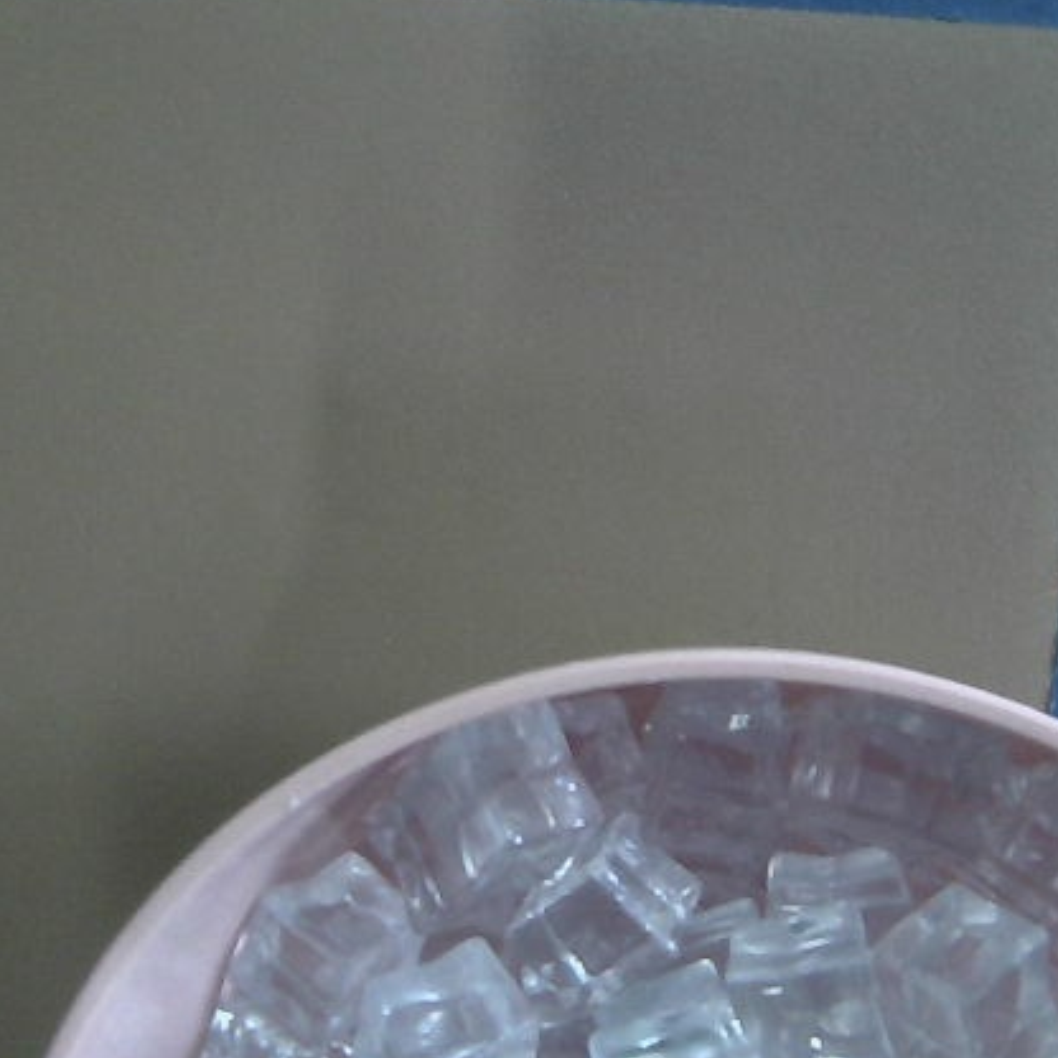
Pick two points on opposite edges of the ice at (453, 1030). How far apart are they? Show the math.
True size ≈ 3.0 cm
Edges: (359, 1030), (537, 1030)
Apparent size = 537 − 359 = 178 px
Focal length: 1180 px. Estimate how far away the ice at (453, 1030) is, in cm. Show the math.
Distance = focal length × true size / apparent size = 1180 × 3.0 / 178 = 19.9 cm
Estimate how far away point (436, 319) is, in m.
0.246
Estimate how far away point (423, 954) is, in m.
0.200
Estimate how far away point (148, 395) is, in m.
0.251
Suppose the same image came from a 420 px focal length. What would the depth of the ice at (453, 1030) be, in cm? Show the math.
Distance = focal length × true size / apparent size = 420 × 3.0 / 178 = 7.1 cm
